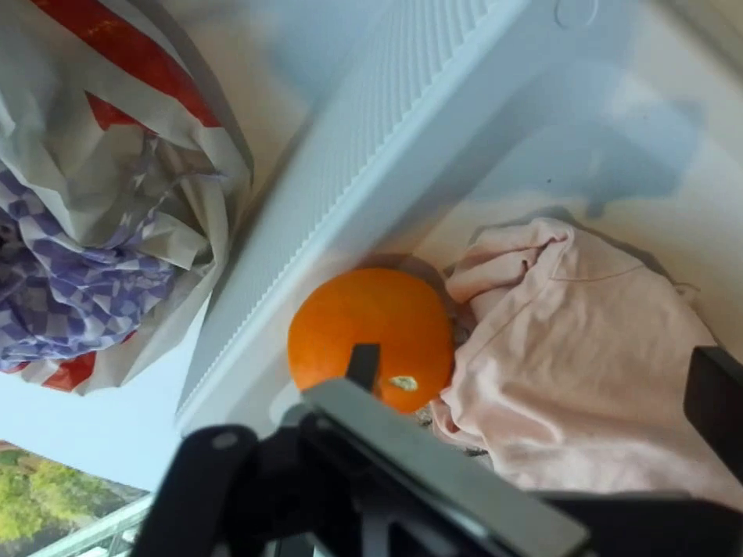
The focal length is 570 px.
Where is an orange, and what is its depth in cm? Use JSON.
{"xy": [375, 306], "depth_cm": 23.7}
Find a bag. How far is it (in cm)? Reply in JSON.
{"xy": [100, 126], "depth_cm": 32.9}
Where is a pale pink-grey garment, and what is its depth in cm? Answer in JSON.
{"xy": [562, 396], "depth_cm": 25.5}
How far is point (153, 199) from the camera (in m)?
0.35
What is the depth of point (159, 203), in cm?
34.9
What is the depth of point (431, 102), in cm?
21.1
